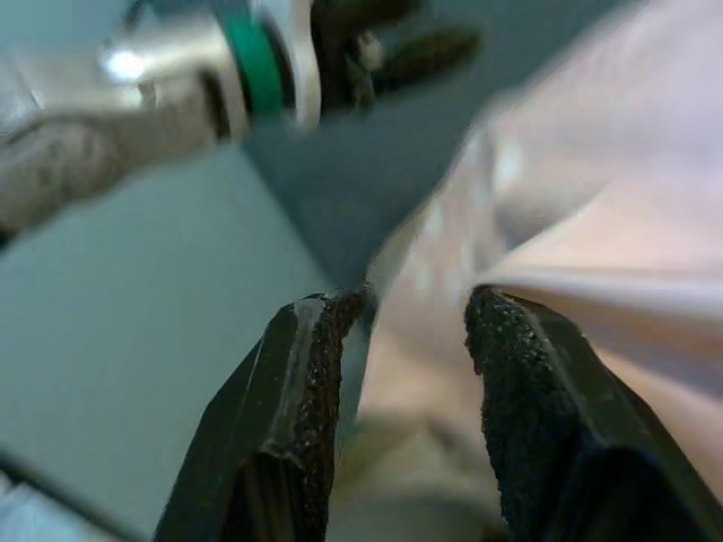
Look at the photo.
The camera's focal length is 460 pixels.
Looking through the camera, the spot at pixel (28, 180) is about 183mm away.
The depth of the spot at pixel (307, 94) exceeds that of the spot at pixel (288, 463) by 157mm.
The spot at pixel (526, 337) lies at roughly 77mm from the camera.
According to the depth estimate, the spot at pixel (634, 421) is 62mm from the camera.
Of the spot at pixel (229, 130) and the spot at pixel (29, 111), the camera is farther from the spot at pixel (229, 130).
